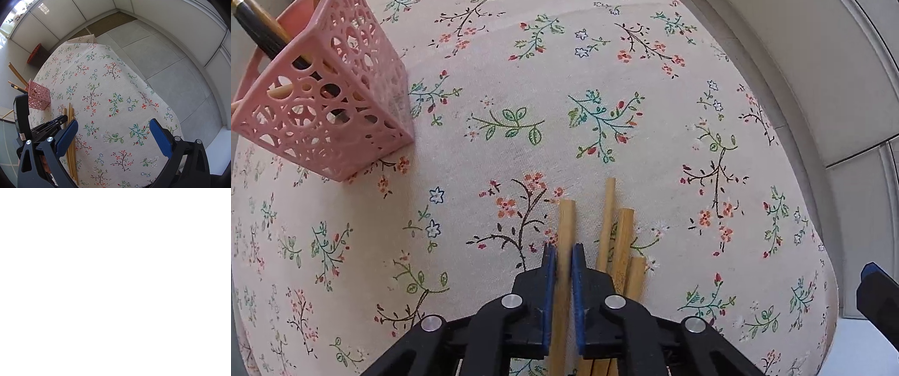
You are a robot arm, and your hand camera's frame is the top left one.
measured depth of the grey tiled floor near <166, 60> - 44.4 cm
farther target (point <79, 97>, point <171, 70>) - point <171, 70>
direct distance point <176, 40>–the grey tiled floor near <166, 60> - 19.4 cm
